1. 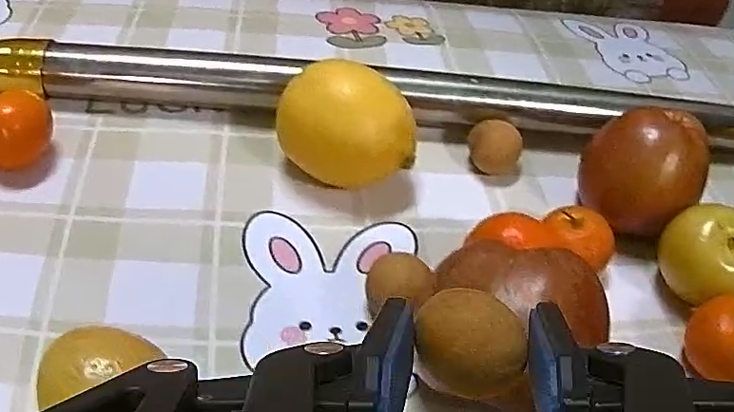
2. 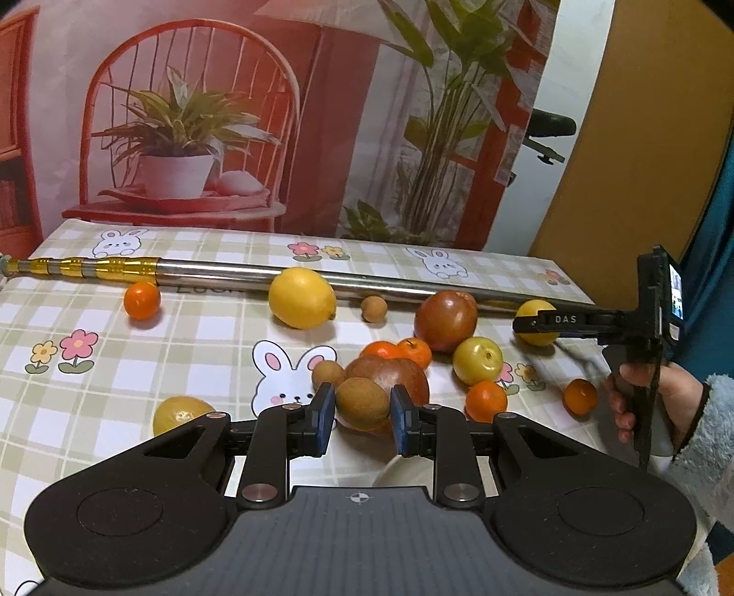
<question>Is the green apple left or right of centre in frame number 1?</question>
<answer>Right.</answer>
